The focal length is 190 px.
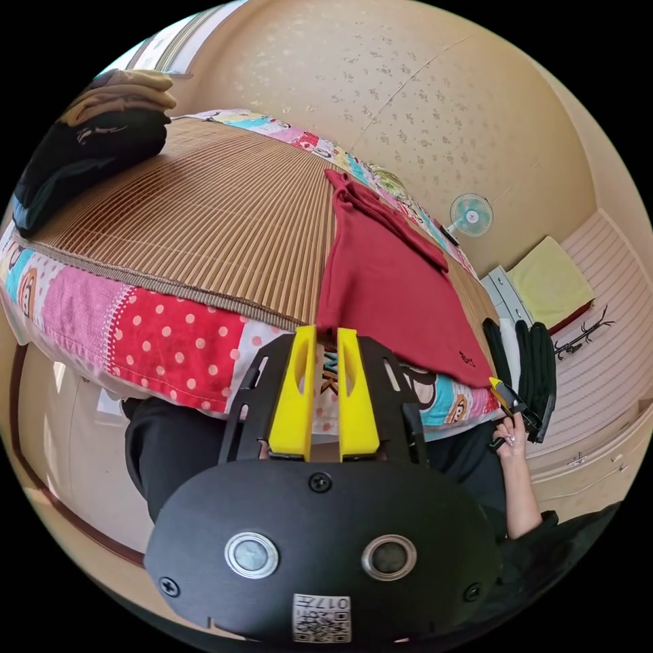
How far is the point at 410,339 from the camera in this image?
0.352 metres

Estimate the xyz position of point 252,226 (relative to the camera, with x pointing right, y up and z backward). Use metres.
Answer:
(-0.126, 0.171, -0.268)

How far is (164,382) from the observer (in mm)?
149

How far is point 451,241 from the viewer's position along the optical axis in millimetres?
1513

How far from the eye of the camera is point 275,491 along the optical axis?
0.043m

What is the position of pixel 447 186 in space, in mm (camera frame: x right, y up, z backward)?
(1166, 1445, -1352)

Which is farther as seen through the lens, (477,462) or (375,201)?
(375,201)

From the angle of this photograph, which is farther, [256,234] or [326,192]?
[326,192]

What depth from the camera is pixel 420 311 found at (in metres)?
0.425

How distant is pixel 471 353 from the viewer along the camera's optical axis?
509 mm

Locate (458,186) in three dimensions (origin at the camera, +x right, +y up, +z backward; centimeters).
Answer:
(128.6, 146.6, -131.5)

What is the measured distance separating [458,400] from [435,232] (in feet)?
4.462

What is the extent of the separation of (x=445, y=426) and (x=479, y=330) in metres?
0.568

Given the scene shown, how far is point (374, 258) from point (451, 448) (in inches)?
25.04

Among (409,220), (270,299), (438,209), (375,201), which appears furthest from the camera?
(438,209)

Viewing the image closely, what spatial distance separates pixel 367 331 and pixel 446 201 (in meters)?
2.133

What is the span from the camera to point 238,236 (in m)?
0.246

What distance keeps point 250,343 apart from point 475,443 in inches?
28.73

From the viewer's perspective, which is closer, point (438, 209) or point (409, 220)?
point (409, 220)

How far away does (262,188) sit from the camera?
1.113 feet

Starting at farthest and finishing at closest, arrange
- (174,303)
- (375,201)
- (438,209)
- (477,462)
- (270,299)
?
(438,209) → (375,201) → (477,462) → (270,299) → (174,303)

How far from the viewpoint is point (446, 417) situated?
36.8 centimetres

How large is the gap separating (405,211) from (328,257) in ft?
3.668
